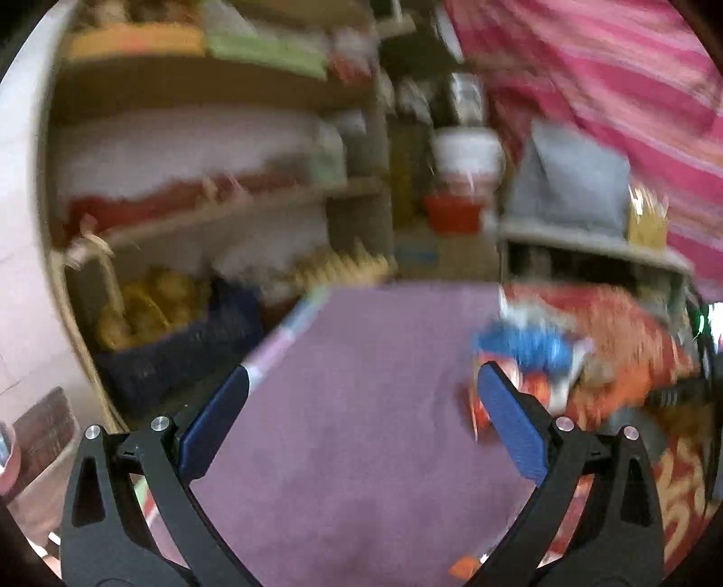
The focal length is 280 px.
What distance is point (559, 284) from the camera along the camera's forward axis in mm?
822

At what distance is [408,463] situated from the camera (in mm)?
211

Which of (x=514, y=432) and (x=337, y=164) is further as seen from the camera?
(x=337, y=164)

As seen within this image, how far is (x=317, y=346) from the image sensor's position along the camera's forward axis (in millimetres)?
406

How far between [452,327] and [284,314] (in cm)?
38.5

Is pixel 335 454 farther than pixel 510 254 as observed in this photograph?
No

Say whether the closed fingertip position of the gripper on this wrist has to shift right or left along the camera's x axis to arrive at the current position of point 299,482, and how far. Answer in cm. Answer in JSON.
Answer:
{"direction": "left", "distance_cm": 5.4}

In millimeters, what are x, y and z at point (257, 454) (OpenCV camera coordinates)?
(-102, 165, 225)

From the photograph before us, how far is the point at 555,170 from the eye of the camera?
2.315 ft

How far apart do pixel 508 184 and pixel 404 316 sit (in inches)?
33.53

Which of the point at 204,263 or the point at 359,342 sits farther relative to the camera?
the point at 204,263

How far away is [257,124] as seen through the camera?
68.0cm

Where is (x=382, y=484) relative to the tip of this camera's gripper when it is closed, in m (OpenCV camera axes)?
(0.018, 0.132, 0.062)

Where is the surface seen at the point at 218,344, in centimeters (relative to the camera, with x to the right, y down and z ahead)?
(-27.5, 11.0, 47.9)

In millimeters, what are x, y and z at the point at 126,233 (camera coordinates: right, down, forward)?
(-333, -76, 285)

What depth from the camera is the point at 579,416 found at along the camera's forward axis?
8.18 inches

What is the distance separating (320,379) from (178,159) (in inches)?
24.03

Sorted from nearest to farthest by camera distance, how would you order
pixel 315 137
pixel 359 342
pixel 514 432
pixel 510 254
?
pixel 514 432 → pixel 359 342 → pixel 315 137 → pixel 510 254

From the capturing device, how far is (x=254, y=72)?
0.422 meters

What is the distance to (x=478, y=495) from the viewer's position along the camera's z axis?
166 millimetres

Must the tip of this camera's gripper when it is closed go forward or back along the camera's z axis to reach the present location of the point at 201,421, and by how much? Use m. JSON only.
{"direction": "back", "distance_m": 0.066}

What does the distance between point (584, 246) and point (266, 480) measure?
3.022 ft

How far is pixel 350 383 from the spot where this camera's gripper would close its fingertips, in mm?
210

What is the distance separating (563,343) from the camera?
8.51 inches

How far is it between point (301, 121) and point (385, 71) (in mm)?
556

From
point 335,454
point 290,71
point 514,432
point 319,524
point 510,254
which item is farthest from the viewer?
point 510,254

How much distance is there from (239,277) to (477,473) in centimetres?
68.7
